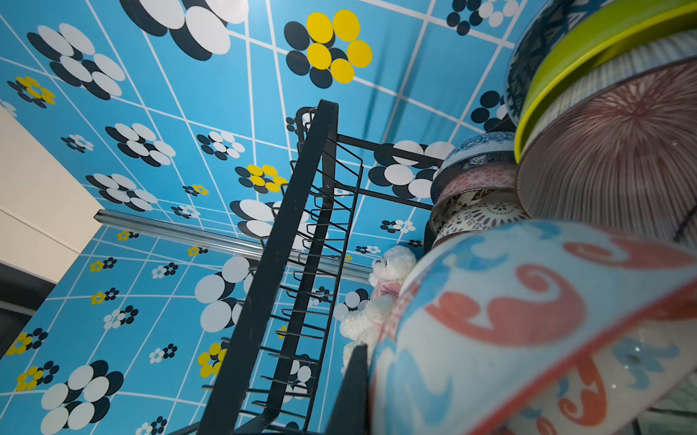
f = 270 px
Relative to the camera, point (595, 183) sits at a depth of 0.15 metres.
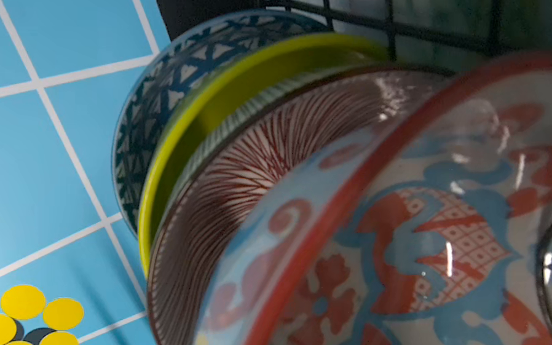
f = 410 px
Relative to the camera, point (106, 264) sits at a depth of 0.34 metres.
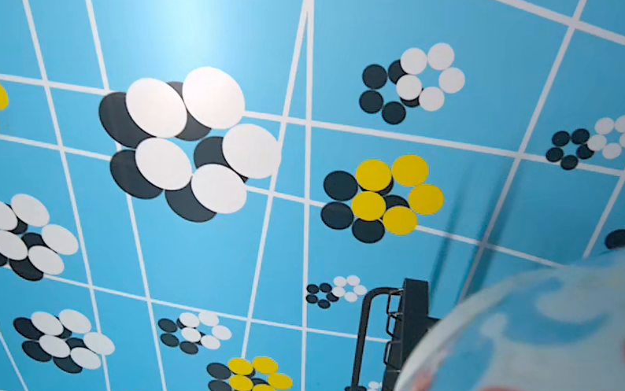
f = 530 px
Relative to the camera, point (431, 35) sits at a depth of 0.40 metres.
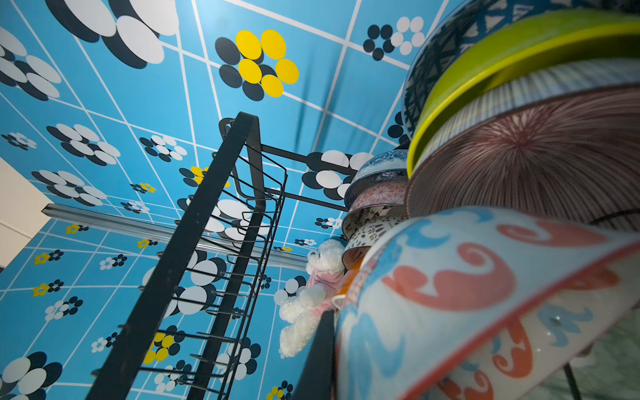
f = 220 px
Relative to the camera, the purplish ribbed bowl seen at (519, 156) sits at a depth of 0.13 metres.
